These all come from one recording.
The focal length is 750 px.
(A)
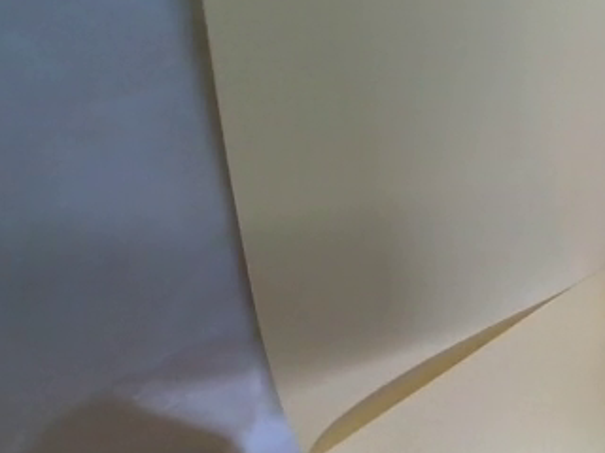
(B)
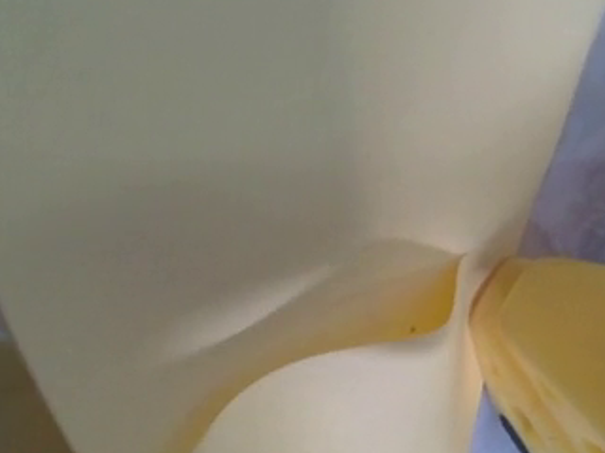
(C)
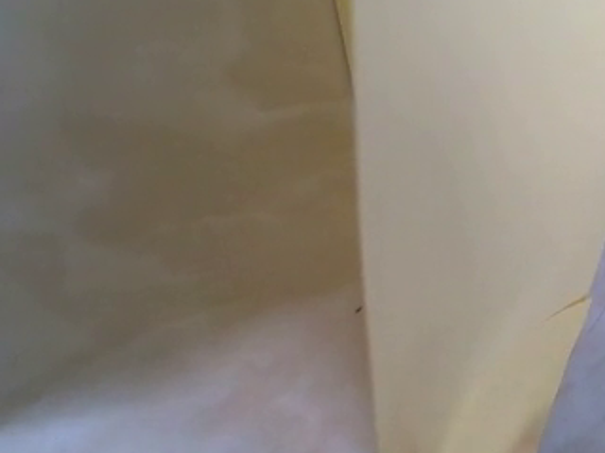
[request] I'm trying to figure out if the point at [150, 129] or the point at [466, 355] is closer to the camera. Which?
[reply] point at [150, 129]
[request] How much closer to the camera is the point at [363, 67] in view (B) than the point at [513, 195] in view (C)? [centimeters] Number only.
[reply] 4.4
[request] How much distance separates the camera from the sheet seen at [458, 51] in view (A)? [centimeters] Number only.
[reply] 8.8
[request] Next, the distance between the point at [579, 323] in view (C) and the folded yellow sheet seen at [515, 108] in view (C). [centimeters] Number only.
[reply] 7.0
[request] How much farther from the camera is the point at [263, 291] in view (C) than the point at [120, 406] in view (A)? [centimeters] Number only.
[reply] 2.8
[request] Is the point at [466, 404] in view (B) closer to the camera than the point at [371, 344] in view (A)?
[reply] no
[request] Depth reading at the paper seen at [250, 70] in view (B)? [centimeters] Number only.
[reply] 7.6
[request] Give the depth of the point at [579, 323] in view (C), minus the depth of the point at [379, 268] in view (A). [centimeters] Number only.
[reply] 7.3
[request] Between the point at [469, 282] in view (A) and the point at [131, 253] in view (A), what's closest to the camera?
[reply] point at [131, 253] in view (A)
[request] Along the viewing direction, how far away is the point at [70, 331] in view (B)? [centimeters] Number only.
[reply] 7.4
